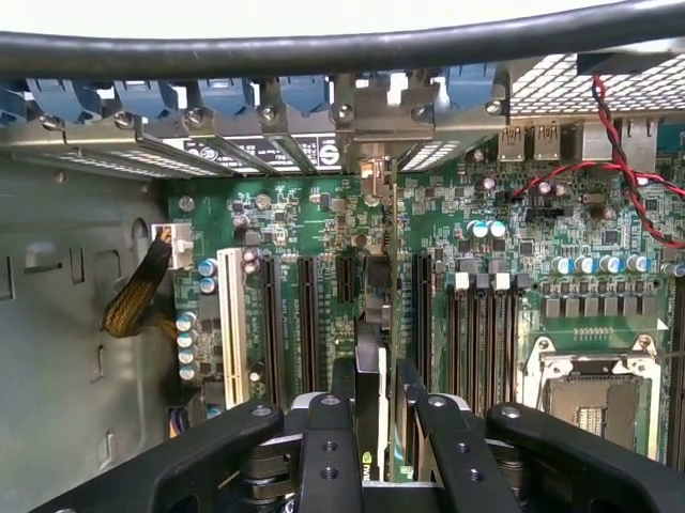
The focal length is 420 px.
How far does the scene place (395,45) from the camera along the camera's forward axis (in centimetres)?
7.3

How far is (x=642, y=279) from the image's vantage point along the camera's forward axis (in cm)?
22.6

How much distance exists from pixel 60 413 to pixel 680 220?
0.303 m

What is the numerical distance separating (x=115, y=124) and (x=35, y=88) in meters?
0.019

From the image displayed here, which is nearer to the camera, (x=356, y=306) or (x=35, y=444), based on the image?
(x=35, y=444)

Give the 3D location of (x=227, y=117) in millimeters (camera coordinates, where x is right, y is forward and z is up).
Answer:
(-31, 114, 39)

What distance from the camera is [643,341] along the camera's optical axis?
0.229 m

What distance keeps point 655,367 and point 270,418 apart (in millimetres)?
231

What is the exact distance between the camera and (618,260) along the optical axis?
0.712 ft

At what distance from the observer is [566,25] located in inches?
2.78

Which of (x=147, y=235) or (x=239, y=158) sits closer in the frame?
(x=239, y=158)

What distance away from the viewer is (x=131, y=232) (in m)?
0.204

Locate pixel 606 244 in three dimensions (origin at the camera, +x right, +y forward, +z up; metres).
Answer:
(0.142, 0.224, 0.009)

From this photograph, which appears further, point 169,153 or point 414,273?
point 414,273

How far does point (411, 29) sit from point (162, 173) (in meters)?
0.151

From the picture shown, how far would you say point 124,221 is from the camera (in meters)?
0.198

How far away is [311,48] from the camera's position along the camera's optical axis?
2.88 inches
